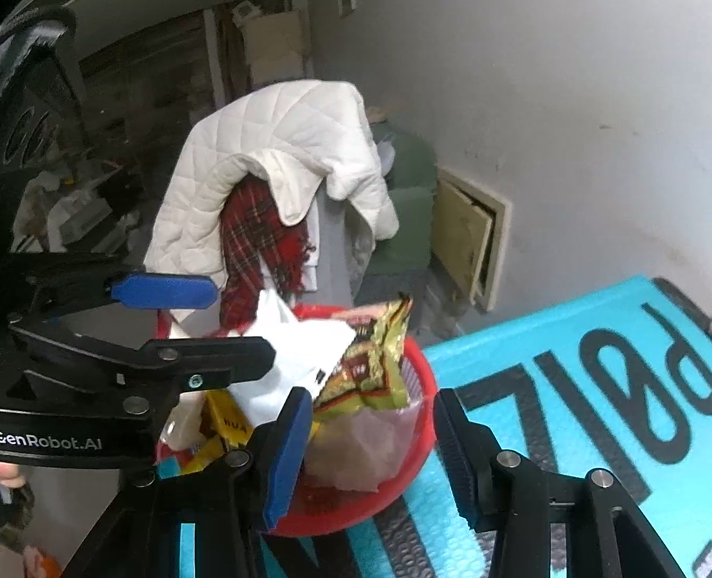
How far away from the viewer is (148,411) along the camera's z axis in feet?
0.213

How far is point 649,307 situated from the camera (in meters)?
0.287

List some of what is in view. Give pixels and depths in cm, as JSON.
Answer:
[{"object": "turquoise bench", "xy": [565, 373], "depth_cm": 24.4}]

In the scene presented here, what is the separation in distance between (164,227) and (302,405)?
30.79 inches

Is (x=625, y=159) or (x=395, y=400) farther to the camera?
(x=625, y=159)

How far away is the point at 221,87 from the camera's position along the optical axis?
8.441 feet

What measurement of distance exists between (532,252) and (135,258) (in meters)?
2.631

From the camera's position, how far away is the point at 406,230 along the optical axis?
102.2cm

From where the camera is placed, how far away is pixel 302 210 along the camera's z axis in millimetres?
597

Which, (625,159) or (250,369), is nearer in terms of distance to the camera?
(250,369)

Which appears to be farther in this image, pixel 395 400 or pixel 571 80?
pixel 571 80

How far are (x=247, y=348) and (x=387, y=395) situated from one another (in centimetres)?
7.2

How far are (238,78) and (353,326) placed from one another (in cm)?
307.3

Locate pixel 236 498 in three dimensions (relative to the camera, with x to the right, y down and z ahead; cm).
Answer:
(-2.9, 4.9, 6.2)

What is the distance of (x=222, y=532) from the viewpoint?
0.162ft

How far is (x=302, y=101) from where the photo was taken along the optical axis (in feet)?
1.793

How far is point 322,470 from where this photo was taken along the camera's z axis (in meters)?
0.167

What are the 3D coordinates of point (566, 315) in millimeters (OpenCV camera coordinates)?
(224, 25, 297)
